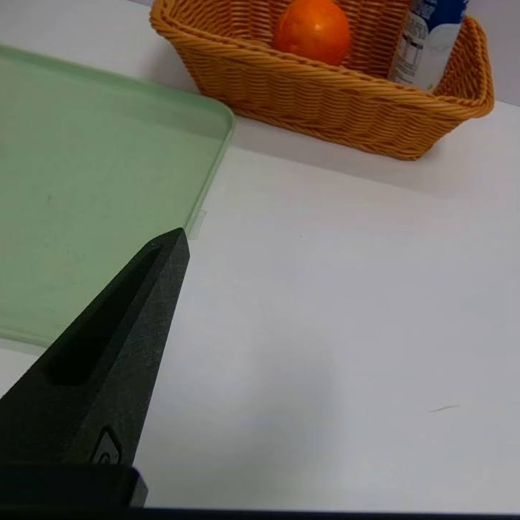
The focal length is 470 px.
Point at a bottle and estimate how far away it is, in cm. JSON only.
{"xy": [419, 76], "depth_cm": 43.2}
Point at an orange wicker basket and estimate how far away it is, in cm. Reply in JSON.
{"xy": [339, 103], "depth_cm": 40.1}
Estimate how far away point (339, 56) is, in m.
0.46
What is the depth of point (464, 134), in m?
0.51
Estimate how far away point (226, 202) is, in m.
0.38
